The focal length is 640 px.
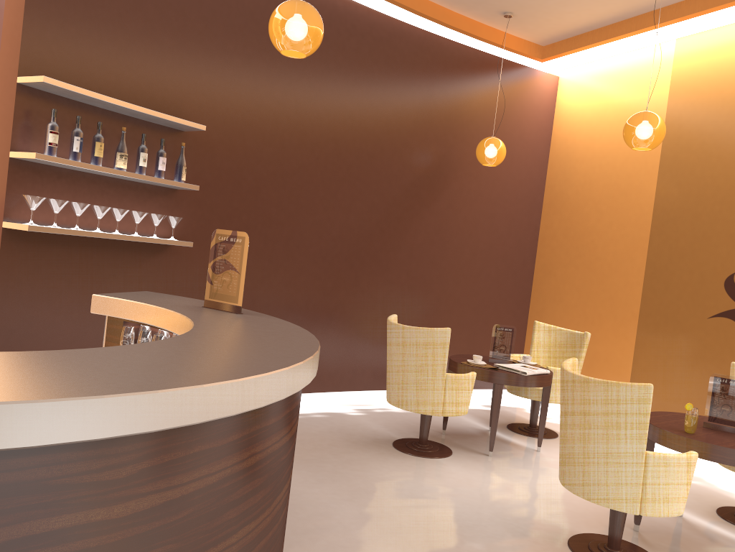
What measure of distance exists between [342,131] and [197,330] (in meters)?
3.87

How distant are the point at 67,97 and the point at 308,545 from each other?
310cm

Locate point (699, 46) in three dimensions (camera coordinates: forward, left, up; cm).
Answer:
(587, -306, 211)

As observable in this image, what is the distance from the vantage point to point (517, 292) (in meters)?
7.42

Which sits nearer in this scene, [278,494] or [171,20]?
[278,494]

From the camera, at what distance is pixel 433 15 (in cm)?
626

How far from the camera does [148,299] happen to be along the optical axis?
11.1 ft

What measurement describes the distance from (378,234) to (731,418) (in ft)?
11.6

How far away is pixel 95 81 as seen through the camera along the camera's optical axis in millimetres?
4243

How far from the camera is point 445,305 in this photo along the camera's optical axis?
693 centimetres

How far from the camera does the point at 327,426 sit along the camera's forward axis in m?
5.35

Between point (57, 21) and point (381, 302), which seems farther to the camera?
point (381, 302)

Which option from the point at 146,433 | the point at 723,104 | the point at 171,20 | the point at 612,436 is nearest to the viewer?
the point at 146,433

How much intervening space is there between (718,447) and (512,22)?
4.68 meters

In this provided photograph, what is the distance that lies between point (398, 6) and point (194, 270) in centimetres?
323

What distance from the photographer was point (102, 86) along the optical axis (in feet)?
14.1

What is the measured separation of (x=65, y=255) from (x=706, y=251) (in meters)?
5.19

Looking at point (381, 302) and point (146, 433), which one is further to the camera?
point (381, 302)

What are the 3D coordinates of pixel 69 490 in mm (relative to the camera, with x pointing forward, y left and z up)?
(1415, 663, -476)

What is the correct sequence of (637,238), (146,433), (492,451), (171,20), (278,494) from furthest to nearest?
(637,238), (492,451), (171,20), (278,494), (146,433)

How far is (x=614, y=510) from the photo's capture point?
3472 millimetres

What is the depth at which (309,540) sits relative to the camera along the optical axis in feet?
10.6

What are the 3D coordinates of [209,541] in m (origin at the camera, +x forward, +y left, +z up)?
(1.78, 0.44, -0.74)
